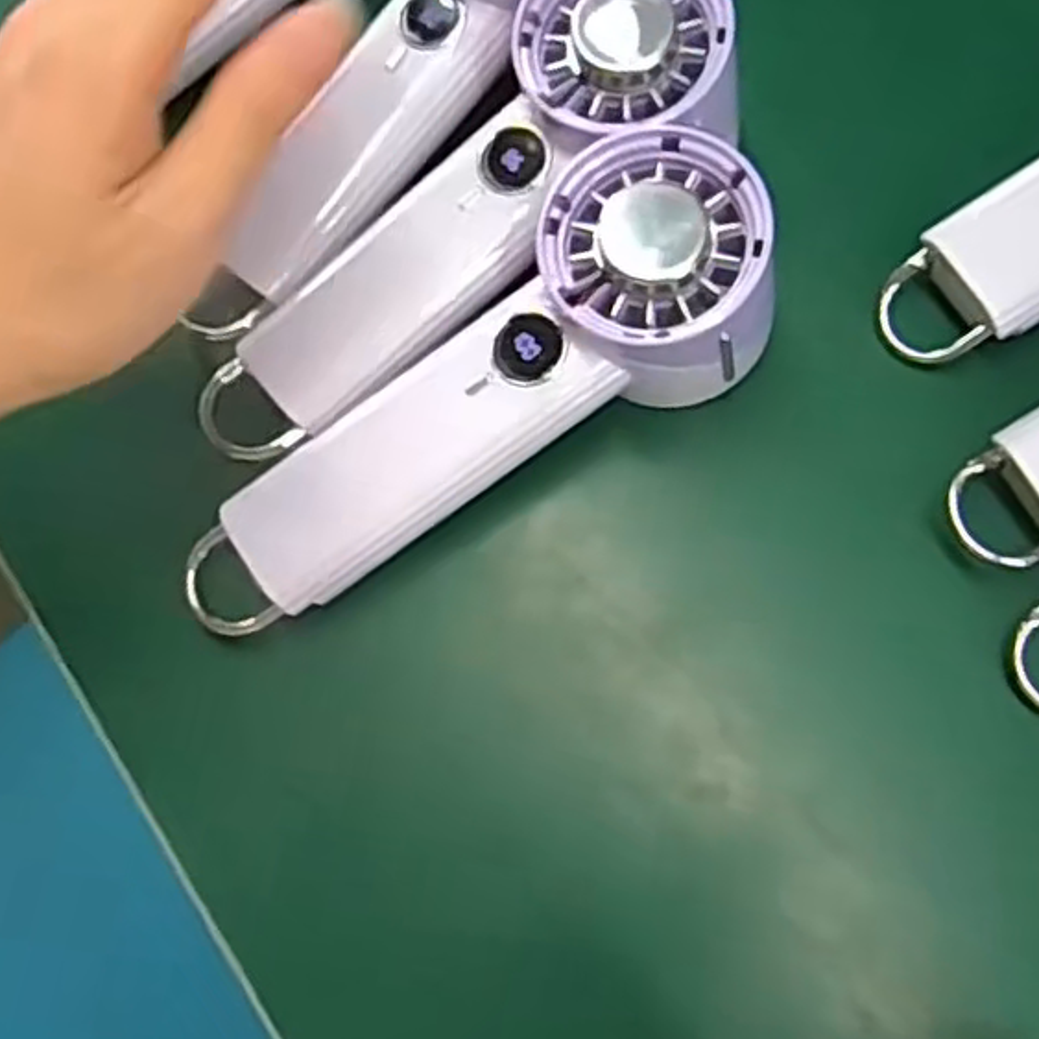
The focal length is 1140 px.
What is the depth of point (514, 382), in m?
0.31
